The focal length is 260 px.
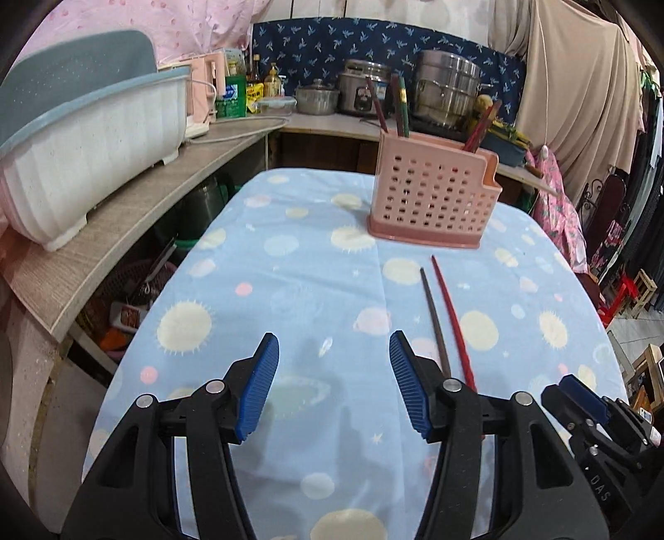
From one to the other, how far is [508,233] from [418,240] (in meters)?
0.227

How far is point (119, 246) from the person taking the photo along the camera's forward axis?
0.215 meters

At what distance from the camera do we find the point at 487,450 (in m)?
0.149

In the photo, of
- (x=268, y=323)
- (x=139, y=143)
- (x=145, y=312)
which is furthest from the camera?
(x=145, y=312)

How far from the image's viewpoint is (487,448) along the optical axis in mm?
151

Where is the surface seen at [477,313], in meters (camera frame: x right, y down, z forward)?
(0.171, 0.052, 0.264)

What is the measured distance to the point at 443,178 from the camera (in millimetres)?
288

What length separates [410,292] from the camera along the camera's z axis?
0.927 ft

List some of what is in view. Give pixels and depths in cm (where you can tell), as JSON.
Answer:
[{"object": "white dish rack", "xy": [91, 158]}, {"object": "worktop", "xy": [290, 266], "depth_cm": 30.2}]

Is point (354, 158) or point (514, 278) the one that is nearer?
point (514, 278)

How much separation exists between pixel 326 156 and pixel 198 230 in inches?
20.70

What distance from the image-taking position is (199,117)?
0.565 m

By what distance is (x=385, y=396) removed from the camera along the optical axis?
0.194 meters

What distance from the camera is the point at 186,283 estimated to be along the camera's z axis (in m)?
0.267

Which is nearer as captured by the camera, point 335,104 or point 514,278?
point 514,278

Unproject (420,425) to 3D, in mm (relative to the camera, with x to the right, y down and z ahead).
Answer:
(28, 50, 68)

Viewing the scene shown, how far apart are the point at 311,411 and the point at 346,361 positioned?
0.185 feet

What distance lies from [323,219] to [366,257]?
3.89 inches
